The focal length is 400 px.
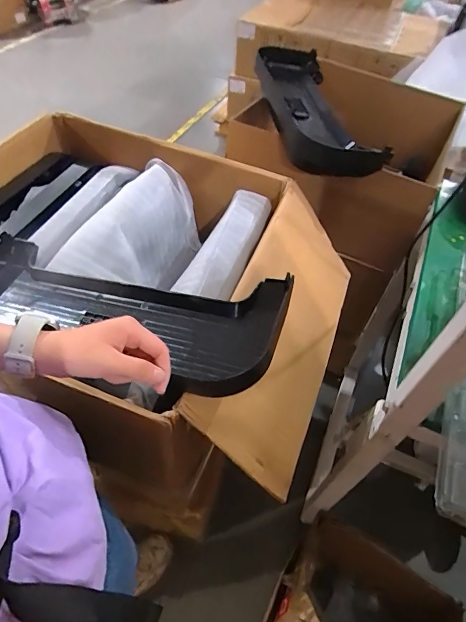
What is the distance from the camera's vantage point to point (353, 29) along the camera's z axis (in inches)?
71.48

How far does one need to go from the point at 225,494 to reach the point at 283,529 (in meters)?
0.197

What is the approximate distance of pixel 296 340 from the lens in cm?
64.8

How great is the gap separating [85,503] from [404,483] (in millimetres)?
1171

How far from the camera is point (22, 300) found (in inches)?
24.81

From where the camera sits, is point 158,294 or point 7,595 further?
point 158,294

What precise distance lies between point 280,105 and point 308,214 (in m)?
0.294

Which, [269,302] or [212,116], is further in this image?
[212,116]

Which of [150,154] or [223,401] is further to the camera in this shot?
[150,154]

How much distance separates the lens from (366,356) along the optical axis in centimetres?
135.4

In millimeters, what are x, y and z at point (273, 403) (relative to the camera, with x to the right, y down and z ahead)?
(59, 135, 583)

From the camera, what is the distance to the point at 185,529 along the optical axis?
1027 millimetres

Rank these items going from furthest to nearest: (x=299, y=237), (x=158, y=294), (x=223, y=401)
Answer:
(x=299, y=237)
(x=158, y=294)
(x=223, y=401)

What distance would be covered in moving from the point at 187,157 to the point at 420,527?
123.2 centimetres

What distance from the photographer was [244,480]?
1.229 meters

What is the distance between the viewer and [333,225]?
41.14 inches

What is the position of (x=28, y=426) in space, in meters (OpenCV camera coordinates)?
(-0.173, 0.098, 0.339)

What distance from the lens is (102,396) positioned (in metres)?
0.480

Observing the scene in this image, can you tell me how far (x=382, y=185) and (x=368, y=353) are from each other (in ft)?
2.075

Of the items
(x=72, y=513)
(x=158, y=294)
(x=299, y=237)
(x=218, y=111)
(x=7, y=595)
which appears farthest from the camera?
(x=218, y=111)

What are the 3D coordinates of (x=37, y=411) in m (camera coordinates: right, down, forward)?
(-0.184, 0.094, 0.375)

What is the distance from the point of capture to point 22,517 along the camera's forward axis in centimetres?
29.6

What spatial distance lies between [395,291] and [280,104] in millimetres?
609
